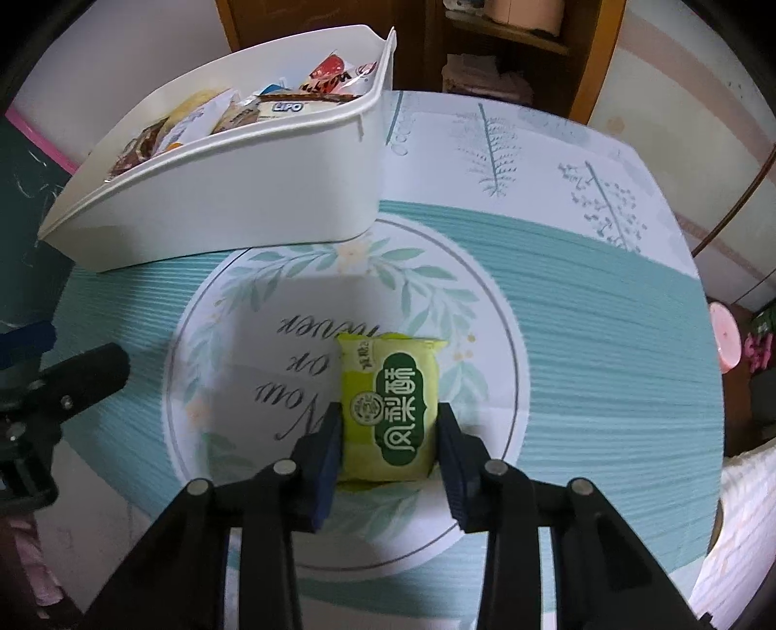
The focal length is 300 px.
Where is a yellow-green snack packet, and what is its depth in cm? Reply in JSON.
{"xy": [389, 372], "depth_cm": 11.4}
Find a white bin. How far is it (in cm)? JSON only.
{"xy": [295, 178], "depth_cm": 11.1}
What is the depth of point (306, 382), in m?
0.137
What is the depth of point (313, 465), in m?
0.077
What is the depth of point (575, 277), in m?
0.150
